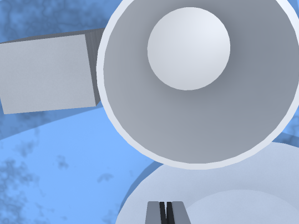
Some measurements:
What is the distance between the camera and point (84,123) (cm)? 24.8
Which one is more distant from the lens: the cup at (202,71) or the block at (47,71)? cup
Looking at this photo, what's the depth of point (100,112) (cm)? 24.5
Tell me the distance from the viewpoint to point (165,201). I need it in cm. 25.1
Looking at this photo, what's the depth of point (121,49) (cm)? 16.3
Depth ordering question: point (212,103) in front of point (42,217) relative to the camera? Yes
From where this photo was taken, how far away is point (204,97) (cm)? 21.6
